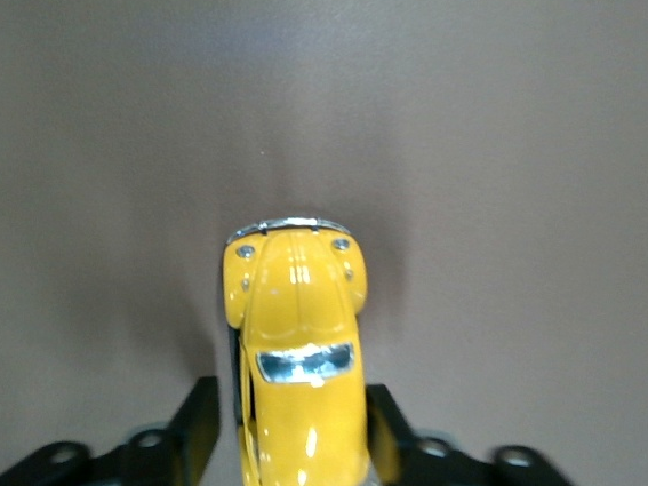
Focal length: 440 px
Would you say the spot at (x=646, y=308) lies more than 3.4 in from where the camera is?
yep

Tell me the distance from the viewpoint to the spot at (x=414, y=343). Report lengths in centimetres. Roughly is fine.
16

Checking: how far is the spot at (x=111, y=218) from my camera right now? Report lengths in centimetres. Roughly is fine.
14

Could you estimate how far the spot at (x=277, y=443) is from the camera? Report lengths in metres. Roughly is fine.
0.12

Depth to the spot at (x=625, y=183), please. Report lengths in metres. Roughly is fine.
0.17

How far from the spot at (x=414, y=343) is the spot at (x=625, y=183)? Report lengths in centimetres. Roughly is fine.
10

